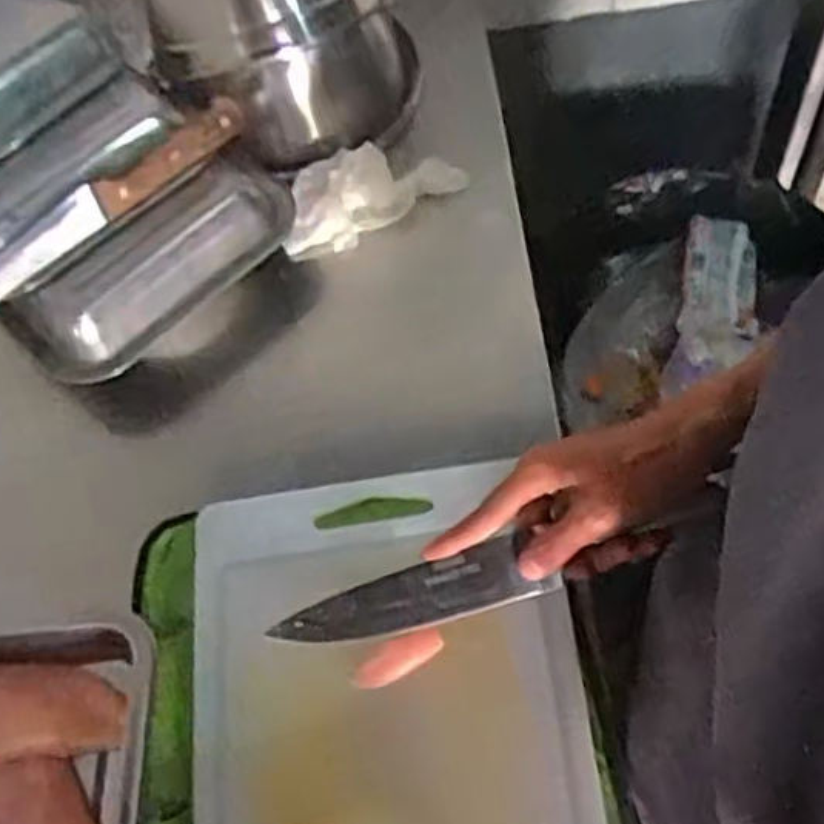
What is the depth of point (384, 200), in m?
0.749
